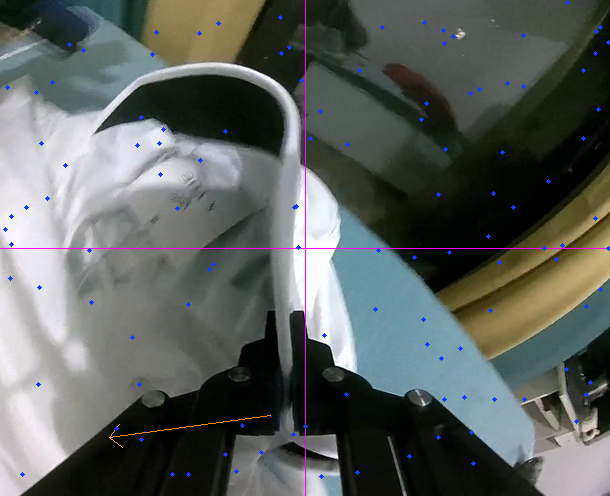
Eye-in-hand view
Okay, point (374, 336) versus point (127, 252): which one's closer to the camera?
point (127, 252)

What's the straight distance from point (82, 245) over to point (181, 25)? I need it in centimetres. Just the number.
44.3

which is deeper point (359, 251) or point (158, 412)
point (359, 251)

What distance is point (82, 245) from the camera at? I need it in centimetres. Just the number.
12.2

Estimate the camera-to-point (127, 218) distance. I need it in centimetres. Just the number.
14.1

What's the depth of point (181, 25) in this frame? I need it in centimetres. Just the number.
32.7

